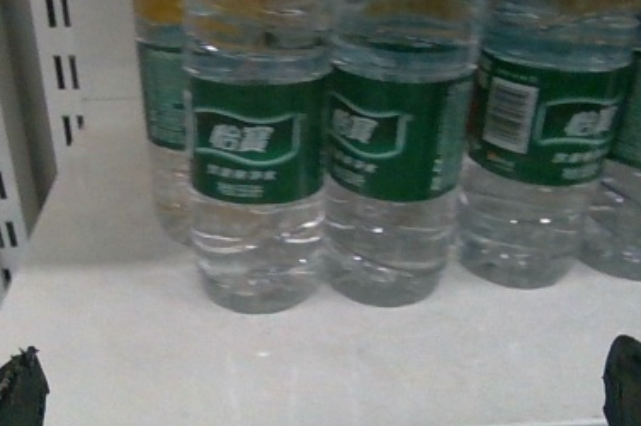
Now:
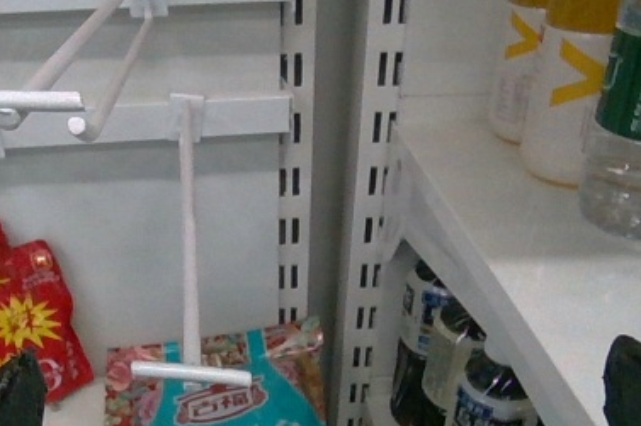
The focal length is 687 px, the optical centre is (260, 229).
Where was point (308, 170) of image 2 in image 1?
[11, 174]
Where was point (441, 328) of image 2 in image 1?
hidden
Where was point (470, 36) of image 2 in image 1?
hidden
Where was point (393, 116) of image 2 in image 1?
[80, 119]
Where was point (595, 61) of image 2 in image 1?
hidden
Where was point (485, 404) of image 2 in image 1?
hidden
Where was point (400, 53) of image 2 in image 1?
[73, 56]
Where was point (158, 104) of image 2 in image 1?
out of view
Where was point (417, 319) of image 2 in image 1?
hidden
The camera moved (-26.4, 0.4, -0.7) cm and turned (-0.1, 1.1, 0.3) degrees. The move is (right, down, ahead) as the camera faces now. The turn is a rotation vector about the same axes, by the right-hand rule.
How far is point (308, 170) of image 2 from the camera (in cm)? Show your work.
In image 1: (11, 174)
Lens distortion: small
Without the rotation = (11, 174) rotated by (0.1, -1.1, -0.3) degrees = (-4, 174)
Disparity in x = -4 − 308 = -312 px
Pixels from centre = -4 − 260 = -264 px
Depth = (focal length × move right − pixels from centre × move ahead) / disparity = (687 × (-26.4) − (-264) × (-0.7)) / (-312) = (-18136.8 − 184.8) / (-312) = -18321.6 / (-312) = 58.7 cm
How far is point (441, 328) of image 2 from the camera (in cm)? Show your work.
In image 1: hidden, so can't triangulate
Depth by eye ≈ 52.6 cm
